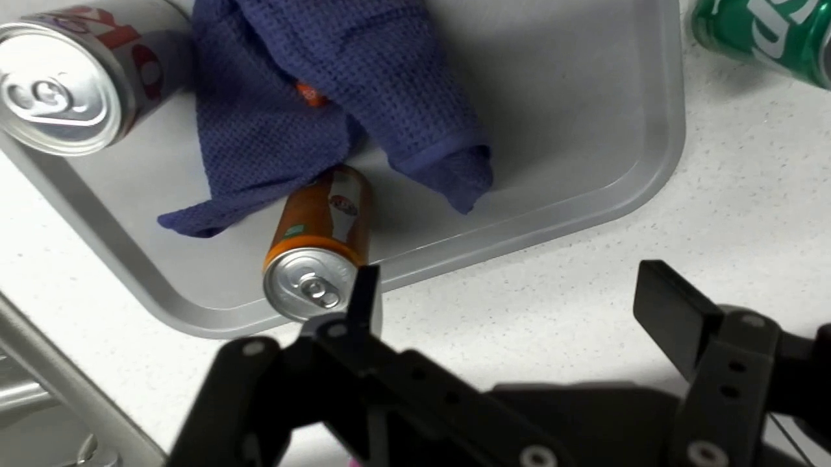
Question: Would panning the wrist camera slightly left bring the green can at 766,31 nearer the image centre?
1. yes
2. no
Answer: 2

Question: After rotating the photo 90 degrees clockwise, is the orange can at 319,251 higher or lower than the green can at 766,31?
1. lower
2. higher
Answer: 2

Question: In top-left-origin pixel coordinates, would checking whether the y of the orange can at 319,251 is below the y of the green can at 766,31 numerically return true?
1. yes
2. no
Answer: 2

